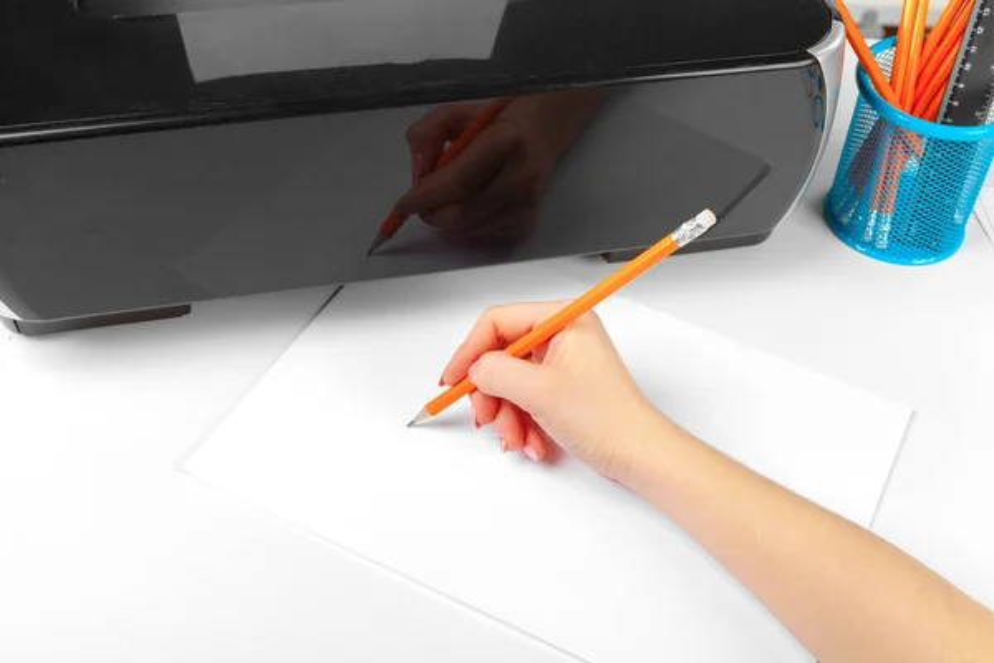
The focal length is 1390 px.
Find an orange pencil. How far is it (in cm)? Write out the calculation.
Position in the image: (580, 305)
Opposite edges: (408, 425), (713, 212)
Size in the image = sqrt((713 - 408)^2 + (425 - 212)^2) = 372 px
Physical size ≈ 17.5 cm
Depth = focal length * physical size / size in the image = 1390 * 17.5 / 372 = 65.4 cm
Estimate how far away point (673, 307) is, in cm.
76.6
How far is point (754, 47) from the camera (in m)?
0.68
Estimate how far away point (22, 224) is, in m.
0.64
